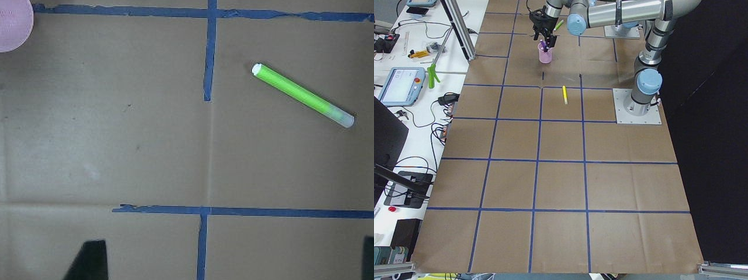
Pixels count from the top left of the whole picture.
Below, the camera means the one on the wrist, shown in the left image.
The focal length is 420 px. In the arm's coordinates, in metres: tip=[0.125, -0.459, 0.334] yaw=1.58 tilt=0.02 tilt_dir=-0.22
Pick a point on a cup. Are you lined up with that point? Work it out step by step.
Cup: at (10, 29)
Where the gripper would land: (213, 114)
Error right in the image ~ -0.204 m
Error up in the image ~ 0.101 m
Image right, in the arm's axes = (cos(yaw), sin(yaw)) = (cos(1.58), sin(1.58)) = (-0.009, 1.000)
Image up, in the arm's axes = (-sin(yaw), cos(yaw)) = (-1.000, -0.009)
Move = error right * image right + error up * image up = -0.204 * (-0.009, 1.000) + 0.101 * (-1.000, -0.009) = (-0.099, -0.205) m
Target = tip + move = (0.125, -0.459) + (-0.099, -0.205) = (0.026, -0.664) m
Distance to move = sqrt((-0.099)**2 + (-0.205)**2) = 0.228 m
Lined up (within 0.02 m)? 0.228 >= 0.02, so no
